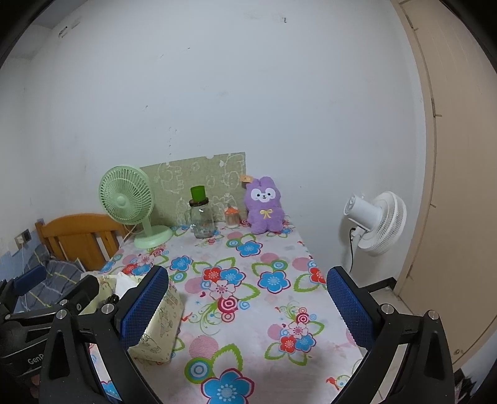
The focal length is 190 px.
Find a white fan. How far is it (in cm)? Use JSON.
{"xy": [380, 220], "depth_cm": 64.6}
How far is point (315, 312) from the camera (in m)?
0.348
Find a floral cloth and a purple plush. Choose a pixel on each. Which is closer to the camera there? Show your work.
Floral cloth: pixel (263, 334), depth ≈ 31.5 cm
Purple plush: pixel (266, 215), depth ≈ 68.4 cm
Depths: 31.5 < 68.4
Closer: floral cloth
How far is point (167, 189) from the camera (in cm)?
77.5
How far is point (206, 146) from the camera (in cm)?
72.1
